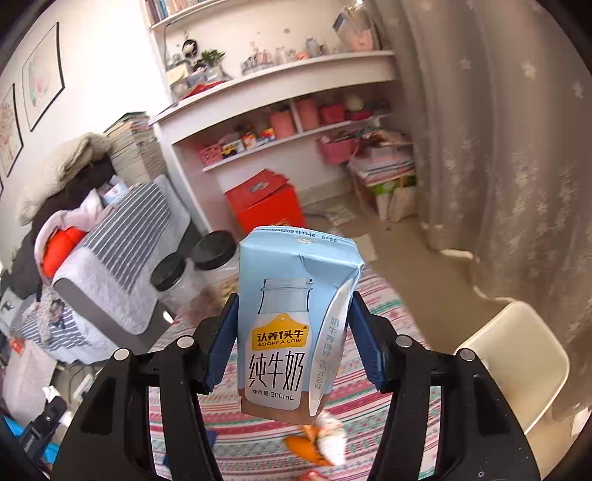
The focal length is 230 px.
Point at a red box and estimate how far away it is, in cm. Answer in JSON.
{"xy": [266, 199], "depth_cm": 87.2}
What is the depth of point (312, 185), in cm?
128.6
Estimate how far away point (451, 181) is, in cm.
56.5
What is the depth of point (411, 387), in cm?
5.1
